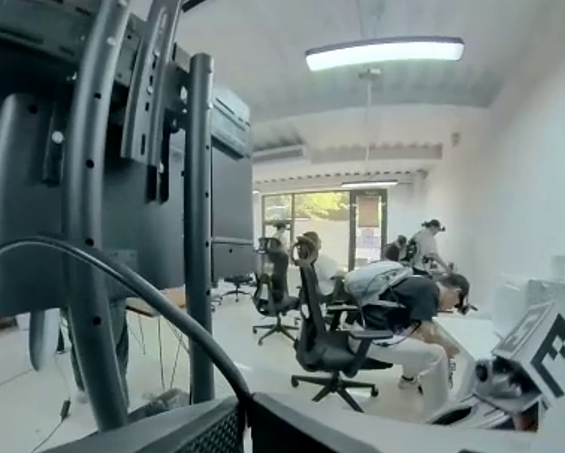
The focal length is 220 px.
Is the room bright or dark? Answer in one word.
Bright
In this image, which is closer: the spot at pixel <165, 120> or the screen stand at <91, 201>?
screen stand at <91, 201>
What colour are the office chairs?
Black
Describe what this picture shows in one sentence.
Several people are in a white room with wheeled office chairs, one of them bending forward by a table, with a large dark metal stand close to the camera on the left.
